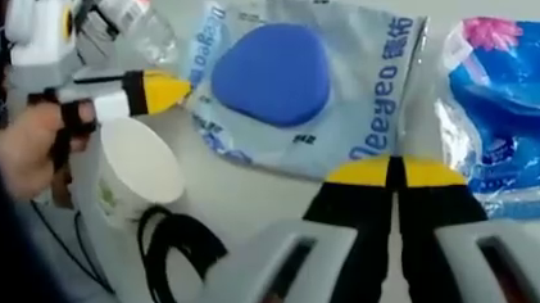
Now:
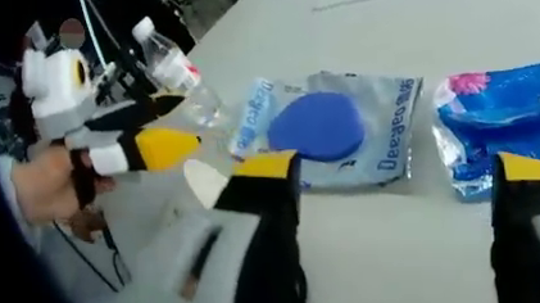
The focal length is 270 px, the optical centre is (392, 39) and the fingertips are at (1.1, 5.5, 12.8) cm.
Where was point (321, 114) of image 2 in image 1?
[279, 56]
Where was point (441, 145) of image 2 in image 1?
[448, 135]
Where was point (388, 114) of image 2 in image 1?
[369, 71]
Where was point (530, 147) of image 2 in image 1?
out of view
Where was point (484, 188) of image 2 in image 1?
[499, 206]
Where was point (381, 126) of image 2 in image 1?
[357, 86]
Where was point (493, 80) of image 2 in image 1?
[526, 34]
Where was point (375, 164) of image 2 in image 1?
[345, 151]
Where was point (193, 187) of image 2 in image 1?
[109, 156]
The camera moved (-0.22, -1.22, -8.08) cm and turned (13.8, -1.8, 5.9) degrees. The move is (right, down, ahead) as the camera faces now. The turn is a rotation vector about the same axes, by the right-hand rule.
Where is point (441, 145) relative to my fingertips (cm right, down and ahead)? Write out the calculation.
In image 1: (448, 135)
Lens distortion: small
Without the rotation = (448, 135) rotated by (-13.8, 1.8, -5.9) degrees = (479, 210)
Shift in y = 210 - 145 = 65 px
Pixels from centre = 210 - 39 = 171 px
Depth = (focal length × move down - pixels from centre × move ahead) / shift = (270 × (-1.22) - 171 × (-8.08)) / 65 = (-329.4 - (-1381.68)) / 65 = 1052.28 / 65 = 16.2 cm
Right of the camera ≈ 3.2 cm
Down from the camera ≈ 6.9 cm
Offset = (right, down, depth) - fingertips = (3.2, 6.9, 16.2) - (1.1, 5.5, 12.8) = (2.1, 1.4, 3.4) cm
Between the fingers? no
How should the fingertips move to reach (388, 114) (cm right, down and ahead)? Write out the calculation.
In image 1: (369, 71)
Lens distortion: too large to triangulate
Depth by eye ≈ 22.9 cm
Right of the camera ≈ -0.4 cm
Down from the camera ≈ 6.6 cm
Offset = (right, down, depth) - fingertips = (-0.4, 6.6, 22.9) - (1.1, 5.5, 12.8) = (-1.5, 1.1, 10.1) cm
Between the fingers? no
